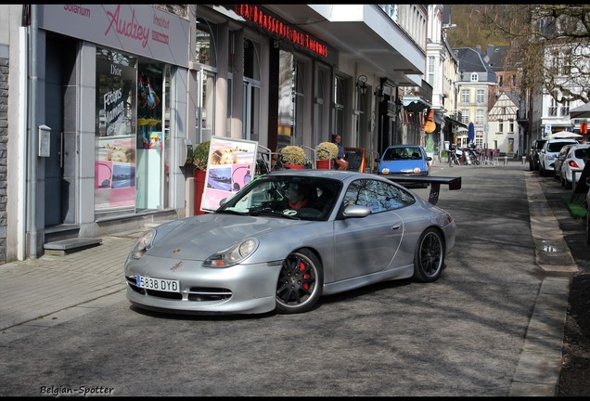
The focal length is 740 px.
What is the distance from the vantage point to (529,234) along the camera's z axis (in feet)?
43.4

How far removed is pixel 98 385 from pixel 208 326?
1764 mm

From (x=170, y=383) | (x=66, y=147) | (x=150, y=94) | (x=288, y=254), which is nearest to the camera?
(x=170, y=383)

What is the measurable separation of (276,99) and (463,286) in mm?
12273

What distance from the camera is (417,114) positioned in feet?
177

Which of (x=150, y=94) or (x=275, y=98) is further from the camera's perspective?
(x=275, y=98)

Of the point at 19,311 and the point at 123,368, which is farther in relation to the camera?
the point at 19,311

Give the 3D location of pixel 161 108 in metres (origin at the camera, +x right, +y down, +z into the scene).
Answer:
(-2.50, -1.73, 13.85)

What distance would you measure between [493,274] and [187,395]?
18.6 feet

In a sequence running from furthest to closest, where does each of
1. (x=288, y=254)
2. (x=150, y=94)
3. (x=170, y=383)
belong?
(x=150, y=94)
(x=288, y=254)
(x=170, y=383)

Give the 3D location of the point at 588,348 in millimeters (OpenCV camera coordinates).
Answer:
(2354, 1186, 5910)

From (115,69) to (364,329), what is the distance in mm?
7564

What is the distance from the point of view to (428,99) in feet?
167

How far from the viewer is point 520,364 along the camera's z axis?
17.7 feet

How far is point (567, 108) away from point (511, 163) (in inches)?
600

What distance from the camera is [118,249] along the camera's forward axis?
1061cm

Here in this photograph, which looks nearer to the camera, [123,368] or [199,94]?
[123,368]

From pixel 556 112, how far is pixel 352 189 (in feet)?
250

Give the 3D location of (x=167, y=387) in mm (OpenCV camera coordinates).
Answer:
(-823, 1207, 4758)

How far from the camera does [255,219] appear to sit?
760 cm

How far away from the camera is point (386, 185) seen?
8.78 metres

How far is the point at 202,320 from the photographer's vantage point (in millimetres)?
6711

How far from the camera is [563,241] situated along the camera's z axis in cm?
1223
